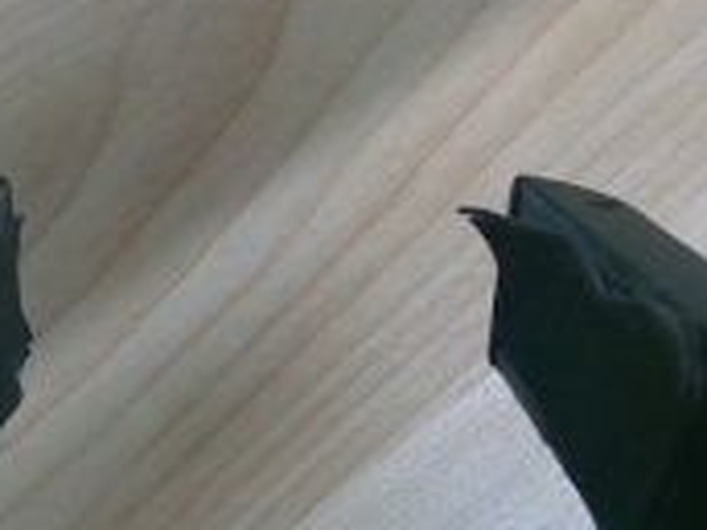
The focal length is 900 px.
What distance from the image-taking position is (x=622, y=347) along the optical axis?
90 millimetres

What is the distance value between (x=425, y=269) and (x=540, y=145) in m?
0.030

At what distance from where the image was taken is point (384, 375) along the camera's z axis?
0.504 ft

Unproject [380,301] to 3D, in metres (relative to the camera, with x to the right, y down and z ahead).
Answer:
(0.004, 0.006, 0.155)

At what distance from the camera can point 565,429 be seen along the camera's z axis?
0.330ft

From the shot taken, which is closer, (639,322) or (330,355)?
(639,322)

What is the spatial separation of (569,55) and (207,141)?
6.7 centimetres

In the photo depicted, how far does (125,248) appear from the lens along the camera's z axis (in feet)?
0.491

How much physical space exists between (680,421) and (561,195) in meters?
0.034

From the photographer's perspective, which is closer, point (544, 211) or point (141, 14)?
point (544, 211)

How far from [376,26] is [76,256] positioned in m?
0.067

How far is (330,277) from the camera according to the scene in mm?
155

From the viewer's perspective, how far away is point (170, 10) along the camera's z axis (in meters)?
0.157

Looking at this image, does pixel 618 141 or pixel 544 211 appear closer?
pixel 544 211

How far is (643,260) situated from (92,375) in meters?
0.091

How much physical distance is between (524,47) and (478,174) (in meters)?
0.025

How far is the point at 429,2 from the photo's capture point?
0.542 feet

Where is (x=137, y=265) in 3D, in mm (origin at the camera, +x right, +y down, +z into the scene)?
(-37, 0, 150)

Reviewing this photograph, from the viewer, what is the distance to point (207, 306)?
15.0 cm

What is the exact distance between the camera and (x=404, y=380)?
0.154 meters

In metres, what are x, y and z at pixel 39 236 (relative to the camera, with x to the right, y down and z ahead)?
(-0.054, -0.005, 0.147)
